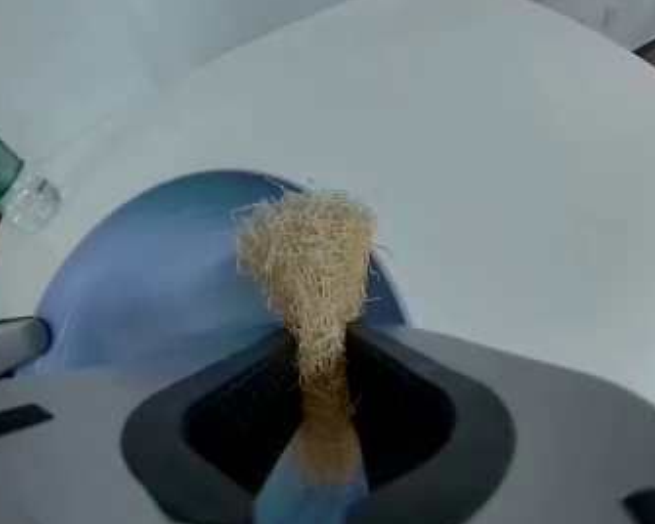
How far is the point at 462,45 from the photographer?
0.20 m

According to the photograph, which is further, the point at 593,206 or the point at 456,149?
the point at 456,149

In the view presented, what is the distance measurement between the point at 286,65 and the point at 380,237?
0.770 feet

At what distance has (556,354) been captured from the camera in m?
0.12

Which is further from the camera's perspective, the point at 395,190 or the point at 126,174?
the point at 126,174

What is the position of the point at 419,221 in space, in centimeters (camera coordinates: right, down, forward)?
(5.1, -2.1, 16.1)

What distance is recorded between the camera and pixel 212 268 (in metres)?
0.18

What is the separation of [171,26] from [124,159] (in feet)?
0.94

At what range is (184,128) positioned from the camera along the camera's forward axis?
27.2cm

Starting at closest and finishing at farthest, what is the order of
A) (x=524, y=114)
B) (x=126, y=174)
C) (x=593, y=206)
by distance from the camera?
(x=593, y=206) < (x=524, y=114) < (x=126, y=174)

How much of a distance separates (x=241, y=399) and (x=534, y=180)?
0.18 meters

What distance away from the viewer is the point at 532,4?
7.89 inches

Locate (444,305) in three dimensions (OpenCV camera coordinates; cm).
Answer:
(5.5, 2.3, 14.1)

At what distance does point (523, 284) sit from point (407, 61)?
206 mm

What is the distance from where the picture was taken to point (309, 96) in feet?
0.76

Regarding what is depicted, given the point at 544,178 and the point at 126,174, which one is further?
the point at 126,174

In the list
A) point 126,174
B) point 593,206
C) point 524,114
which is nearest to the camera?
point 593,206

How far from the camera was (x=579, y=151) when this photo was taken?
0.14 meters

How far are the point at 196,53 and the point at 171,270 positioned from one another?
17.89 inches

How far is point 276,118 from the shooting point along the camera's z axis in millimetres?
232

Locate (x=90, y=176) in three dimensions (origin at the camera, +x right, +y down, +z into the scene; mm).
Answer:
(-288, -85, 291)

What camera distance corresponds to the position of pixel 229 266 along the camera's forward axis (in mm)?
180

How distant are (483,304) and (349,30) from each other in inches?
12.36
